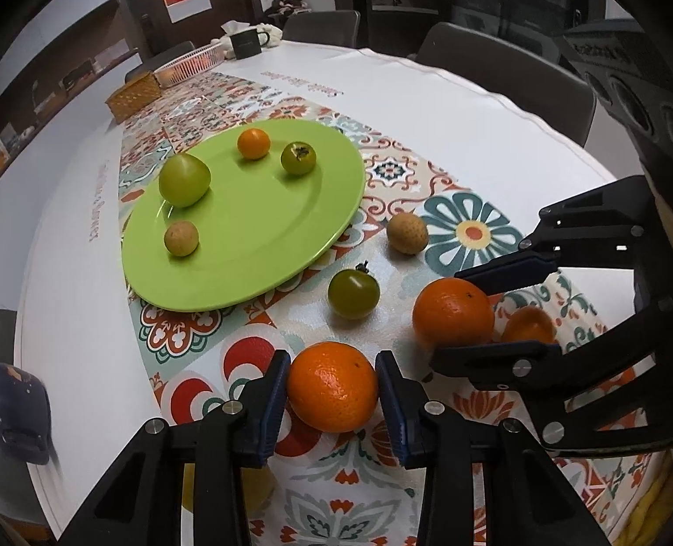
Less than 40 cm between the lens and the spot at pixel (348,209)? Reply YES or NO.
YES
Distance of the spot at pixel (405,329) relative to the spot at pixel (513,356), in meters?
approx 0.073 m
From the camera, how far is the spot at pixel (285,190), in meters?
Close to 0.209 m.
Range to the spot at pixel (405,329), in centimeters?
Approximately 14.9 cm.
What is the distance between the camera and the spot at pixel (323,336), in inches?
Depth: 5.9 in.
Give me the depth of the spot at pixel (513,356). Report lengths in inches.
About 3.2 in from the camera.
